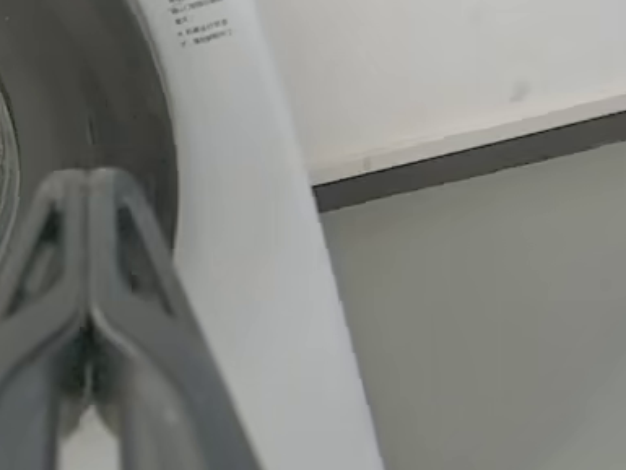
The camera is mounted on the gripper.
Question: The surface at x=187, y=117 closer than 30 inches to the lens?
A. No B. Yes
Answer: B

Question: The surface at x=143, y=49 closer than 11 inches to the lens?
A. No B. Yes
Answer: A

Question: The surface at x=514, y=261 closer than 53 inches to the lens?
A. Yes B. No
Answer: A

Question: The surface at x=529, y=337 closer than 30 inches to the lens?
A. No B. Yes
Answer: A

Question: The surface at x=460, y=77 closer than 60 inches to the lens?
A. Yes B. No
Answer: A

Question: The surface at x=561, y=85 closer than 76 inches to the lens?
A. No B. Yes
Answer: B

